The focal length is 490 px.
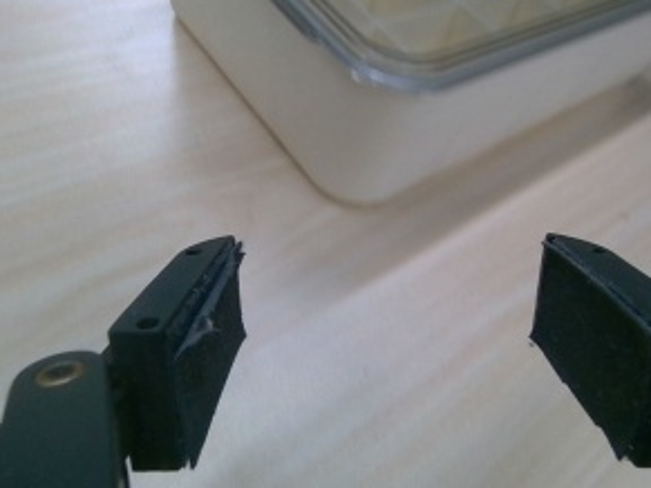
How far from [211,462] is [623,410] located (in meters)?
0.13

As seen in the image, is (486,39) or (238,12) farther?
(238,12)

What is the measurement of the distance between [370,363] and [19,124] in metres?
0.19

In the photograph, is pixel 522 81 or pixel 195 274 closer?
pixel 195 274

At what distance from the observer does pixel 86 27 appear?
265 mm

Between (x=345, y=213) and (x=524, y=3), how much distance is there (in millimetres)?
169

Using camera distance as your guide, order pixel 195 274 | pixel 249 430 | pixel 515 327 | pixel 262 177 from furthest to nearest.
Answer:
pixel 262 177
pixel 515 327
pixel 249 430
pixel 195 274

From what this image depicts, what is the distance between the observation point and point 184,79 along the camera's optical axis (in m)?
0.25

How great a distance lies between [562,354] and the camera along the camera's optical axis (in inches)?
3.57

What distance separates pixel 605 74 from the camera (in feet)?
0.93

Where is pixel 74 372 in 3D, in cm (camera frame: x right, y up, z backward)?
(-3.5, -1.8, -6.8)

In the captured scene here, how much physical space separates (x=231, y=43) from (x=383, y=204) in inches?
4.14

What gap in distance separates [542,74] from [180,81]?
17.9cm

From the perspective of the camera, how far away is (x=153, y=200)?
211mm

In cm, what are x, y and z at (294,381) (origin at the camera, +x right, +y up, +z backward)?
(-1.1, -5.0, -17.9)

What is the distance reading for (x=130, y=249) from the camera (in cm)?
19.7

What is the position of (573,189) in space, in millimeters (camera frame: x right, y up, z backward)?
(137, 30, -261)

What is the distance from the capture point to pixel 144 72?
0.828ft

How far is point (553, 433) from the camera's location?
0.18m

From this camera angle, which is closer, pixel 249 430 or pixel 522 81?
pixel 249 430

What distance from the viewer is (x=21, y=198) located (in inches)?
7.93

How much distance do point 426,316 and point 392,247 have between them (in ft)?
0.12

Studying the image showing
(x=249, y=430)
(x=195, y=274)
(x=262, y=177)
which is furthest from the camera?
(x=262, y=177)
